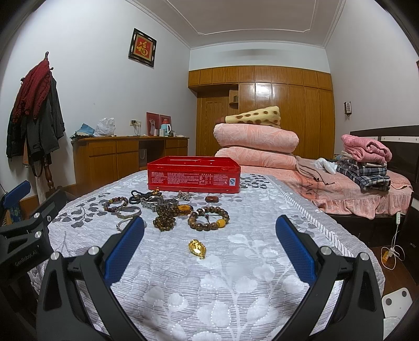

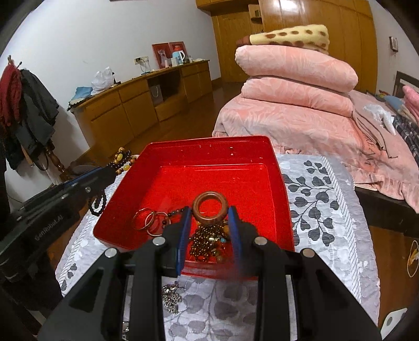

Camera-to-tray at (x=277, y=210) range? Measured from the camera, the tray at (x=277, y=210) is 21.5 centimeters away.
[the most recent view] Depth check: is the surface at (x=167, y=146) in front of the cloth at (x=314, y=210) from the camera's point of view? No.
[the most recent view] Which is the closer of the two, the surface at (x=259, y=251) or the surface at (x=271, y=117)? Of the surface at (x=259, y=251) and the surface at (x=271, y=117), the one in front from the camera's view is the surface at (x=259, y=251).
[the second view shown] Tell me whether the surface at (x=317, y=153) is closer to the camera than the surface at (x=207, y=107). Yes.
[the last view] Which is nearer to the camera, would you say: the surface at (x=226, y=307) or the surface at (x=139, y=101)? Between the surface at (x=139, y=101) and the surface at (x=226, y=307), the nearer to the camera turns out to be the surface at (x=226, y=307).
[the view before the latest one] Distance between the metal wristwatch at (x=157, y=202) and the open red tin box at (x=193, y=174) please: The real-world distance between the metal wristwatch at (x=157, y=202) and the open red tin box at (x=193, y=174) is approximately 13.5 centimeters.
